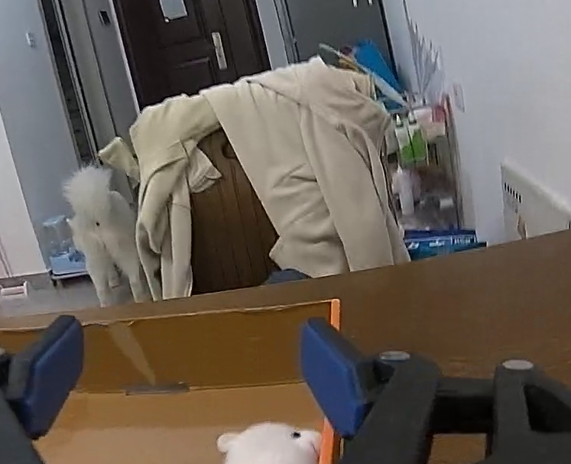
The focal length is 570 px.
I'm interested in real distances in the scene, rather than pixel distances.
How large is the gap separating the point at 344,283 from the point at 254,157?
21.55 inches

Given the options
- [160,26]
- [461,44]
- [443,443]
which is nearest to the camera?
[443,443]

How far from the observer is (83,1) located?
3.848 meters

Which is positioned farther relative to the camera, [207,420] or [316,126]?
[316,126]

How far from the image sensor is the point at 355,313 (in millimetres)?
552

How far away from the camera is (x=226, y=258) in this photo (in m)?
1.154

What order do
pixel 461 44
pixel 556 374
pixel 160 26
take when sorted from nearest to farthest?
pixel 556 374 < pixel 461 44 < pixel 160 26

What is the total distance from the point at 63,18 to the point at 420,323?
12.509ft

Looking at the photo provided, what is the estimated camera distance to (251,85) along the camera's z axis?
1.122 metres

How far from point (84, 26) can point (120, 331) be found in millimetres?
3962

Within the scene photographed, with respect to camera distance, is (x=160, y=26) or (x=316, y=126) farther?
(x=160, y=26)

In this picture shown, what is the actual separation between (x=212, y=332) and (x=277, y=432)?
0.455ft

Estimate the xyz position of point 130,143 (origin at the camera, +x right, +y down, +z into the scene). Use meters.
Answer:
(-0.328, -0.188, 1.170)

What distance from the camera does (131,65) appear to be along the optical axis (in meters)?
4.577

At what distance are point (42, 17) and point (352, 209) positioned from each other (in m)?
2.943

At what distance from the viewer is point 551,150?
108.2 centimetres

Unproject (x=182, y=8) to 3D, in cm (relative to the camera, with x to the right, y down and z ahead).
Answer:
(-82.5, -185.6, 442.6)

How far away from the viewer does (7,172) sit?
265.5 centimetres

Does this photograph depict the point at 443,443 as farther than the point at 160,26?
No

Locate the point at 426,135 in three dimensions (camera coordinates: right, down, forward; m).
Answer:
(0.495, -0.324, 1.912)

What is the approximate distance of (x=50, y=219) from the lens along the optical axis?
116.43 inches

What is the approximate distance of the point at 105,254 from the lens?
232.0 centimetres

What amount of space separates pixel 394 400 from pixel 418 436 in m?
0.011
